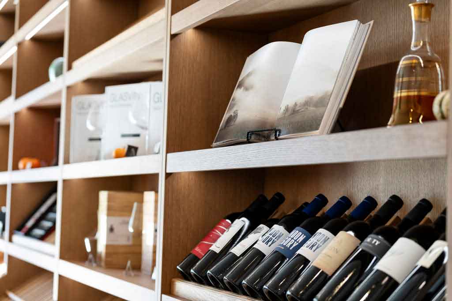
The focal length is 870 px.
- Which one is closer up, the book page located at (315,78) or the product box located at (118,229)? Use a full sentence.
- Weighing the book page located at (315,78) against the product box located at (118,229) for camera distance, the nearer is the book page.
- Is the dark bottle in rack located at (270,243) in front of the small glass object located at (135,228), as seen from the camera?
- yep
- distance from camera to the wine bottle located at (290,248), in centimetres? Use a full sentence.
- The z-distance from the camera to the wine bottle located at (290,248) is 177.3 cm.
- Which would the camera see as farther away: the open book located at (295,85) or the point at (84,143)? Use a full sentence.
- For the open book located at (295,85) versus the point at (84,143), the deeper object is the point at (84,143).
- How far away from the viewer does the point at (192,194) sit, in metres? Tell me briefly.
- The depth of the point at (192,194) is 2.161 m.
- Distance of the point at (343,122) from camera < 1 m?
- nope
